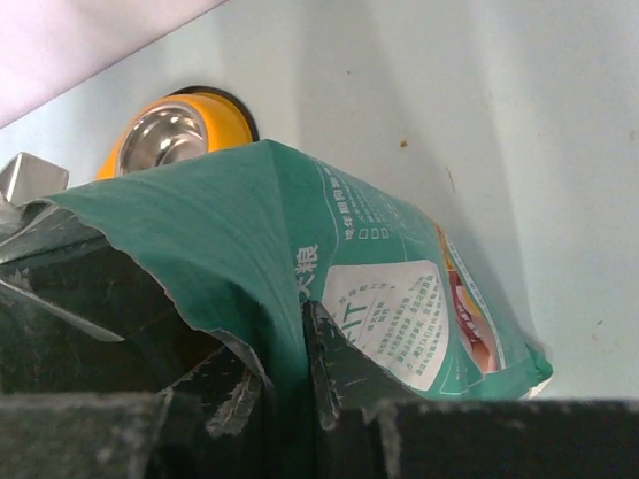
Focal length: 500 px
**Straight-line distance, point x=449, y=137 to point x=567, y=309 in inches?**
7.0 in.

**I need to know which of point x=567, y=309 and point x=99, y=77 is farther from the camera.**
Point x=99, y=77.

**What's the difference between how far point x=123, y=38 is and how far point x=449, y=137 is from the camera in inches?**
7.1 in.

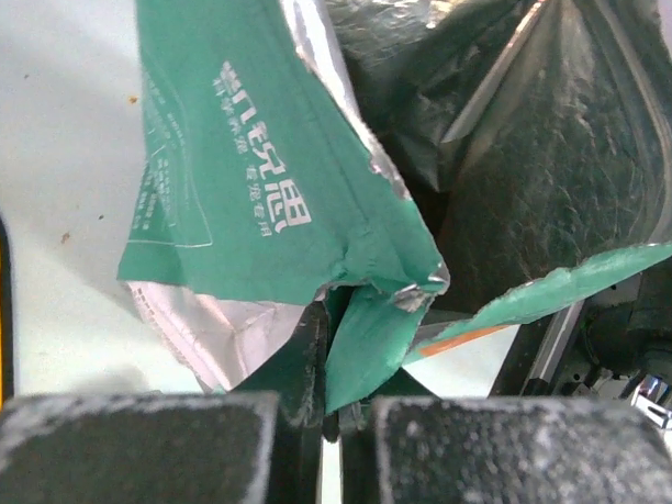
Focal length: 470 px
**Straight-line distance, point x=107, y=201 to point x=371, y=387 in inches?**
16.5 in.

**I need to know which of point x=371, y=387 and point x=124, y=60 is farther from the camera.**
Point x=124, y=60.

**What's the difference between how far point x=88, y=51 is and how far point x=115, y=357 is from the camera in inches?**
3.4 in.

